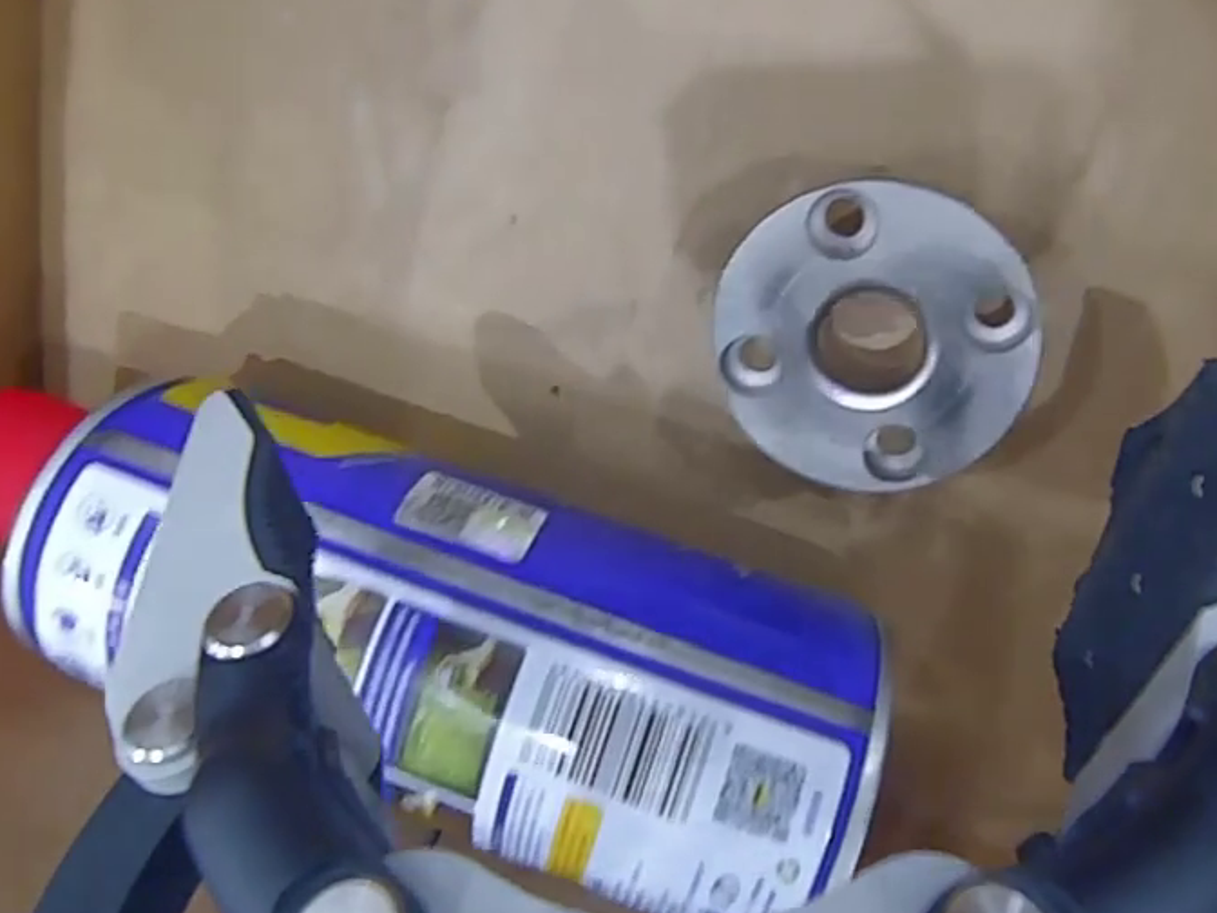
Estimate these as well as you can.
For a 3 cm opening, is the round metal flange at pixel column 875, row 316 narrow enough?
No.

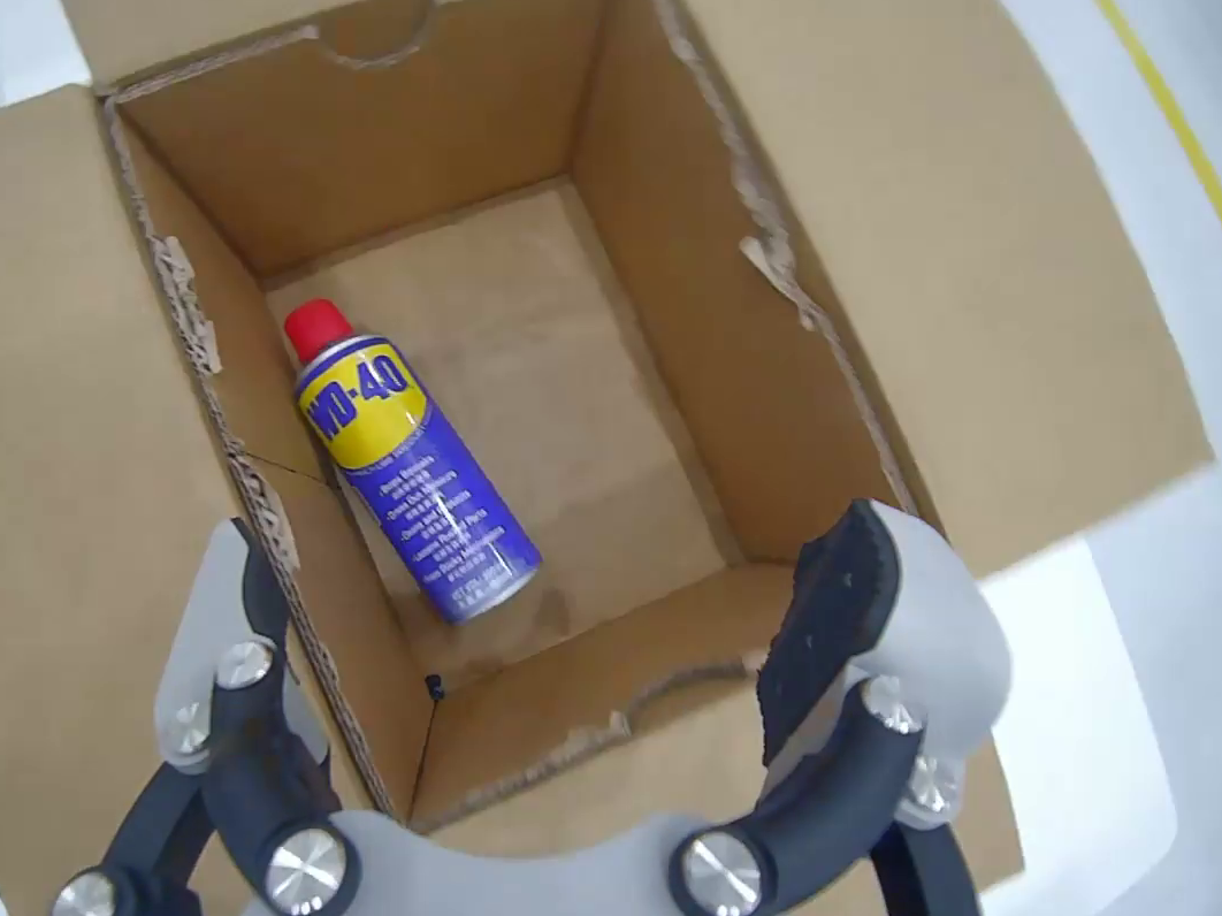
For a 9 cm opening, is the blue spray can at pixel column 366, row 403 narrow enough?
Yes.

